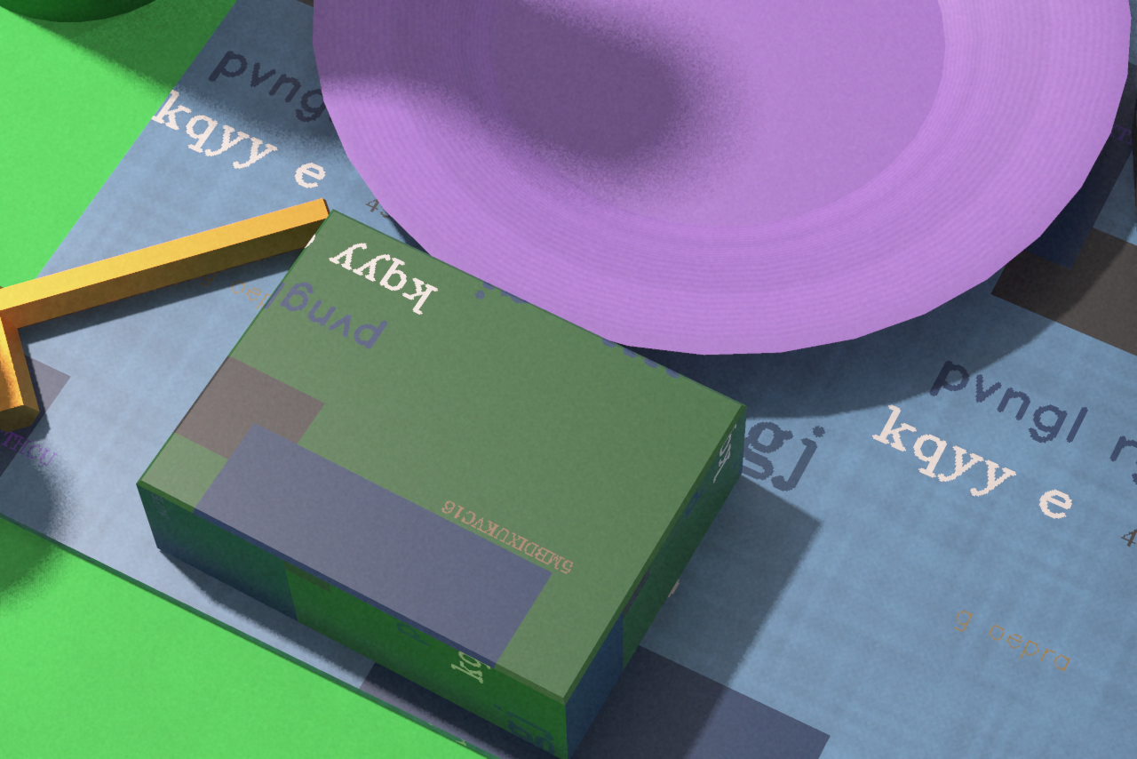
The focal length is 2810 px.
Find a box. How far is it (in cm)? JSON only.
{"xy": [447, 481], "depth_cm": 50.5}
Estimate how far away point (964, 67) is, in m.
0.57
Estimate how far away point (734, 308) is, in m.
0.54
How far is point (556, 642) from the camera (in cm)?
48.9
